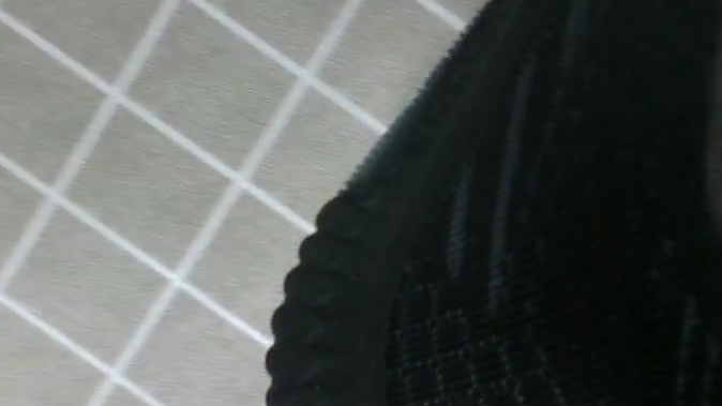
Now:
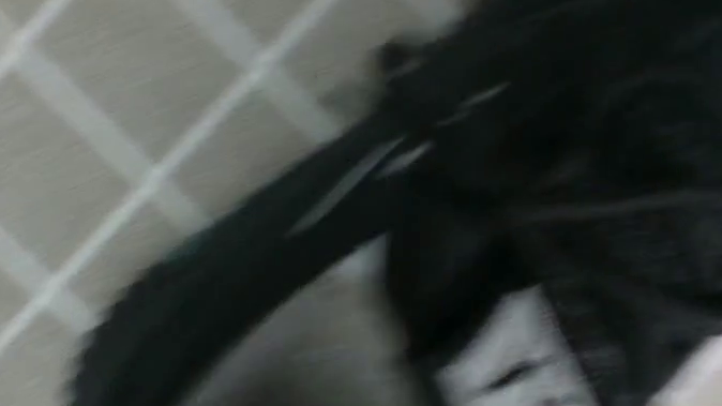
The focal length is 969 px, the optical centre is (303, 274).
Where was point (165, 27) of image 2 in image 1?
[53, 83]
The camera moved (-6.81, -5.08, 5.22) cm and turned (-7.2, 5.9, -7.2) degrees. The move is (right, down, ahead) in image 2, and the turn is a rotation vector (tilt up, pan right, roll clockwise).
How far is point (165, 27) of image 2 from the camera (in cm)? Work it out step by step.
Match in image 1: (53, 83)
Lens distortion: small
Without the rotation = (53, 83) rotated by (7.2, -5.9, 7.2) degrees = (-32, -95)
Parallax in x = -32 - 165 = -197 px
Pixels from centre = -32 - 303 = -335 px
Depth = (focal length · move right - pixels from centre · move ahead) / parallax = (969 · (-6.81) - (-335) · 5.22) / (-197) = (-6598.89 - (-1748.7)) / (-197) = -4850.19 / (-197) = 24.6 cm
